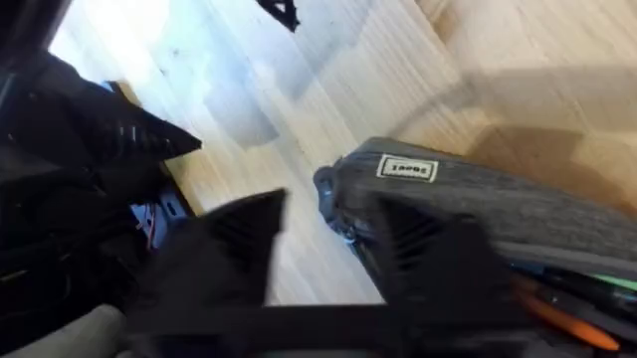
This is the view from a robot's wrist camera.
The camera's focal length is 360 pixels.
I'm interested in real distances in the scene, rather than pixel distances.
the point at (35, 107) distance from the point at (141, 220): 24.8 cm
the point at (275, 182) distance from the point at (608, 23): 26.3 cm
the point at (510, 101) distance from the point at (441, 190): 7.8 cm
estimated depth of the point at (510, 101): 24.4 cm
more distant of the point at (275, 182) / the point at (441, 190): the point at (275, 182)
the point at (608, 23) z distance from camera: 21.5 cm
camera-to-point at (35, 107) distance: 18.4 cm
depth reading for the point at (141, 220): 40.9 cm
